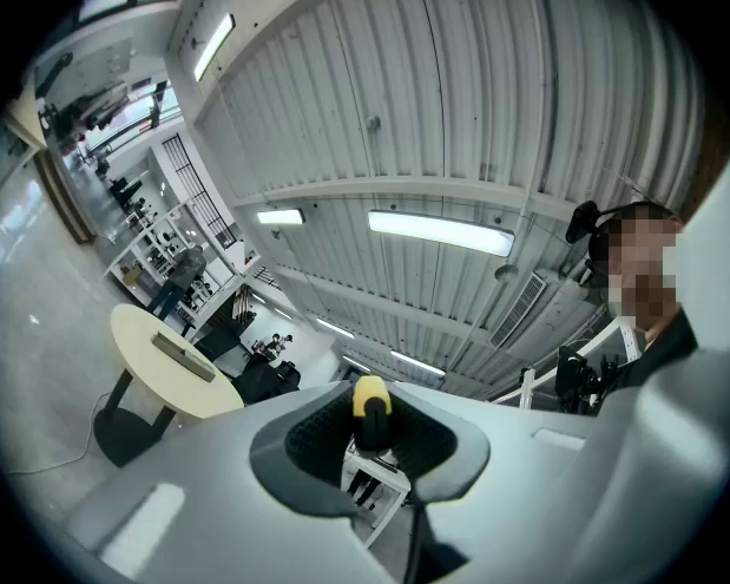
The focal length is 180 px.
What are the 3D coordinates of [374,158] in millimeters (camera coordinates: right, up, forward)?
(91, 1286, 1497)

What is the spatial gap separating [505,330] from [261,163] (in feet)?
13.509

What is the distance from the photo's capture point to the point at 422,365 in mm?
3524

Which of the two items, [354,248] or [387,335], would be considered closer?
[354,248]

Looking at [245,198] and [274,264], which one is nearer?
[245,198]

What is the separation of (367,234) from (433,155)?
1.245m

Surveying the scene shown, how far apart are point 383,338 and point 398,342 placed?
424 millimetres

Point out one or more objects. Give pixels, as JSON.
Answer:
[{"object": "knife", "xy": [370, 408]}]

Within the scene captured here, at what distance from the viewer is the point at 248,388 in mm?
1497

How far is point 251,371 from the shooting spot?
5.743 feet

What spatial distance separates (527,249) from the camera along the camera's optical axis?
1.300 meters

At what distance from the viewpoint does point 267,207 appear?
9.698 ft

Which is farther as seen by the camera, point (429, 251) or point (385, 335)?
point (385, 335)

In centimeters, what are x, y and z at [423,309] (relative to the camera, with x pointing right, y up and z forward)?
(95.8, -28.7, 281.7)

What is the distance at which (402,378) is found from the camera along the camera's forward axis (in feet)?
19.346

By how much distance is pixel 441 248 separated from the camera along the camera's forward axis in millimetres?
1856

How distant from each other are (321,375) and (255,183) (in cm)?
584.4

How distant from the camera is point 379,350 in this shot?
4.996 m
